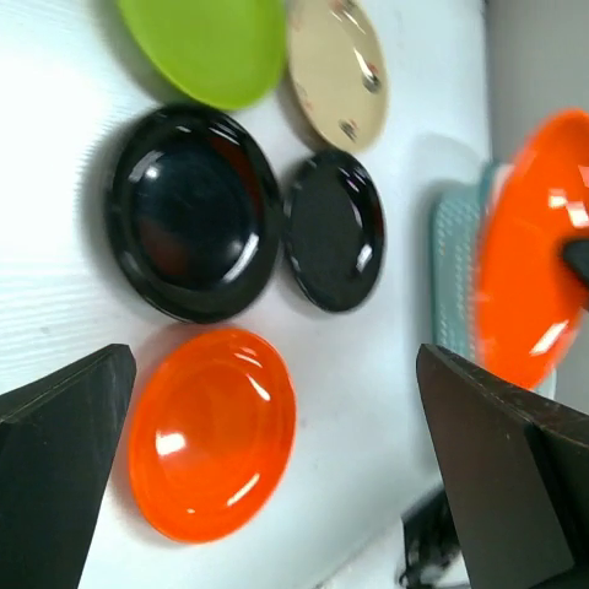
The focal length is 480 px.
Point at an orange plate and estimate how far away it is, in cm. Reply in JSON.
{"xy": [216, 414], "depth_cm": 35.3}
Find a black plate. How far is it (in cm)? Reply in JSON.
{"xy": [194, 217], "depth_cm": 33.5}
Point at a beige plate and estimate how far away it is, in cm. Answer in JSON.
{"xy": [339, 74], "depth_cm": 45.9}
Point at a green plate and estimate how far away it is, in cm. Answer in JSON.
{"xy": [219, 49], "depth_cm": 34.9}
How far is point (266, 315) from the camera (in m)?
0.40
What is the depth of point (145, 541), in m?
0.32
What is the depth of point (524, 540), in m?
0.08
